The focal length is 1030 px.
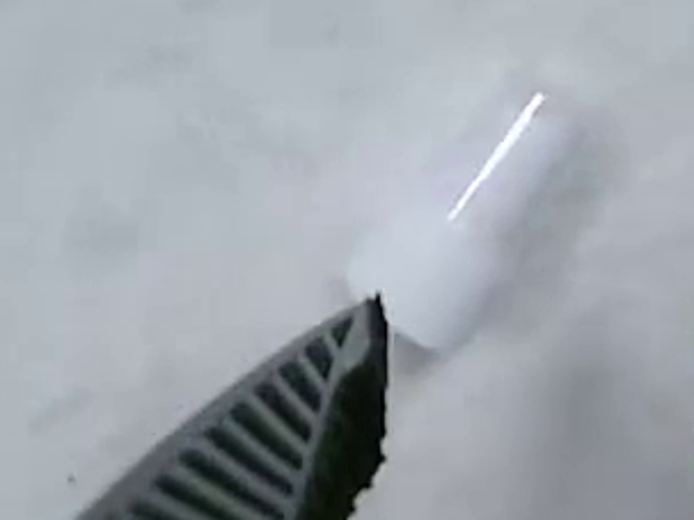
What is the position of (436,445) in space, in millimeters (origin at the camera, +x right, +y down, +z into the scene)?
(17, 34, 195)

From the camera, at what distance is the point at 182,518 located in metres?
0.098

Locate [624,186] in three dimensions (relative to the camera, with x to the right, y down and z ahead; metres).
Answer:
(0.048, -0.012, 0.174)

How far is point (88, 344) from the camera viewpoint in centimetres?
18.9

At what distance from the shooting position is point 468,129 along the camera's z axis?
171mm

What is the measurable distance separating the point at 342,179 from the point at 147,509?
0.085 metres

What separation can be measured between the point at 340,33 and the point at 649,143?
55 mm

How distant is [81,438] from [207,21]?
0.263ft

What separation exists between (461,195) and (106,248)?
61mm

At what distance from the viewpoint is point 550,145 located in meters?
0.171

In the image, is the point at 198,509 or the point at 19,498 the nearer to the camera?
the point at 198,509

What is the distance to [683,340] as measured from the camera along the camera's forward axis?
185 millimetres

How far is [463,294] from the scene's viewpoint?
0.183 m

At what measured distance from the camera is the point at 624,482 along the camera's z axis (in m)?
0.197

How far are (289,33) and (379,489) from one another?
0.287ft

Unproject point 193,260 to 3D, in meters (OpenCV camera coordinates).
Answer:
(-0.026, 0.000, 0.182)

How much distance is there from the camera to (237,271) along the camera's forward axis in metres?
0.182

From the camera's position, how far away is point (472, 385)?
0.623 feet

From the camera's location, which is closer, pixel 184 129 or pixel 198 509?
pixel 198 509

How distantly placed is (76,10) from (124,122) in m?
0.019
